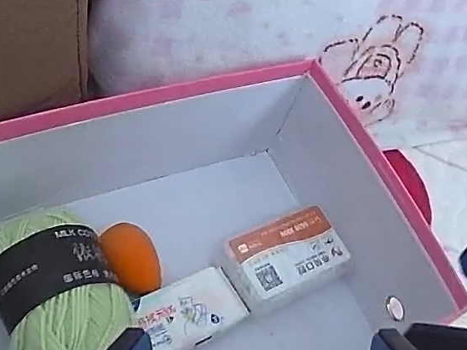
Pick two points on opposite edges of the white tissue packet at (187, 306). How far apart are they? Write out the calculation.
Actual span ≈ 4.4 cm
Edge pixels: (175, 282), (205, 342)
Span in pixels = √((205 - 175)² + (342 - 282)²) = 67 px
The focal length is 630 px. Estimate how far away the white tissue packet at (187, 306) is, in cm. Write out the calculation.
Depth = focal length · actual span / span in pixels = 630 · 4.4 / 67 = 41.4 cm
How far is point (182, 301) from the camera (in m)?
0.404
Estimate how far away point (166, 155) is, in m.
0.450
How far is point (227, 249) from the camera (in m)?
0.425
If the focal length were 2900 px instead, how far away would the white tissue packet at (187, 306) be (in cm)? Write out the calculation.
Depth = focal length · actual span / span in pixels = 2900 · 4.4 / 67 = 190.4 cm
